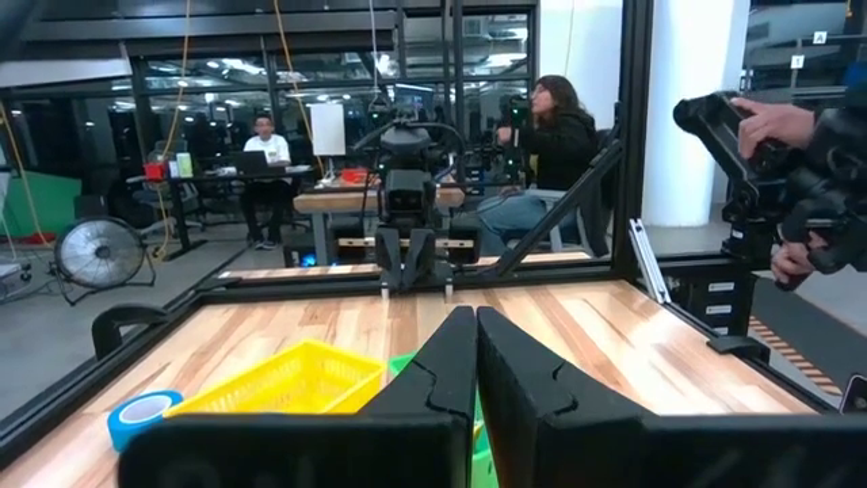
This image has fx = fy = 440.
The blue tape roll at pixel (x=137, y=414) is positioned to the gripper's left.
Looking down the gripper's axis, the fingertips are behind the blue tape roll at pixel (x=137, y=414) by 22.7 cm.
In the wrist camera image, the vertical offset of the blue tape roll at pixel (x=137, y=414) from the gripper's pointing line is 22.5 cm down.
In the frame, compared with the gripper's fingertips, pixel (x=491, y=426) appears lower.
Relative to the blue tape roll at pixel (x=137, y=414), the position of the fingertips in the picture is higher.
